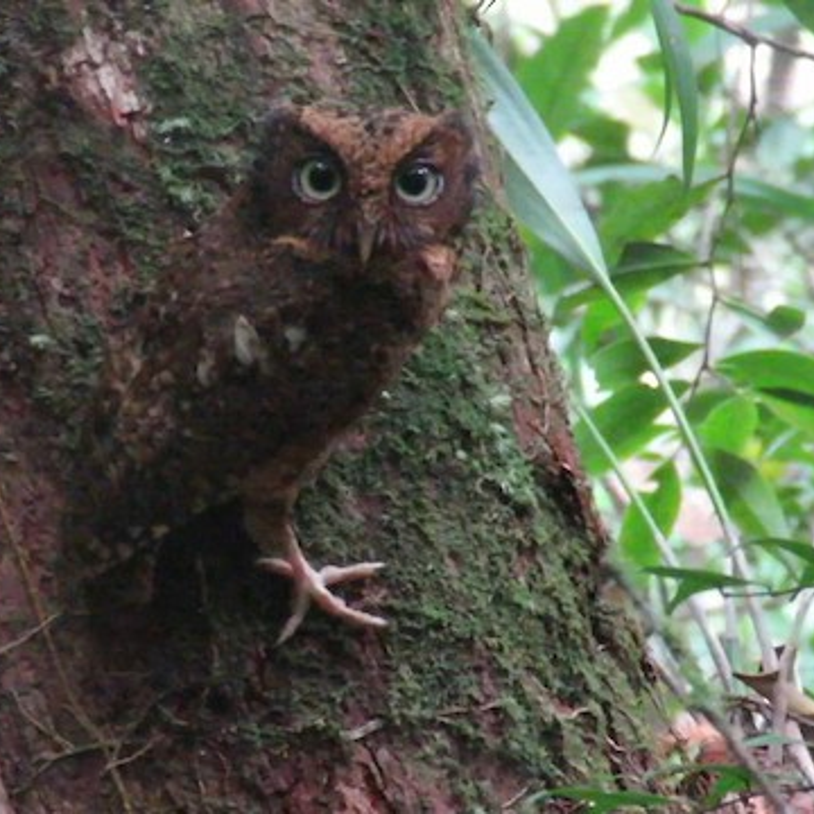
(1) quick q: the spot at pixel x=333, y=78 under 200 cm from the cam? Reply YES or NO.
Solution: YES
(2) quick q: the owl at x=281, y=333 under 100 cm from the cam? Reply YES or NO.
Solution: YES
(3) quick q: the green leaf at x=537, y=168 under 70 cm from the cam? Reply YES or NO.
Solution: NO
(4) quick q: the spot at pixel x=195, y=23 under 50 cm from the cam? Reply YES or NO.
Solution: NO
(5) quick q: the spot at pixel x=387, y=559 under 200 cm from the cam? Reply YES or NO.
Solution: YES
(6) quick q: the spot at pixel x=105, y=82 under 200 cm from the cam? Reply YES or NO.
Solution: YES
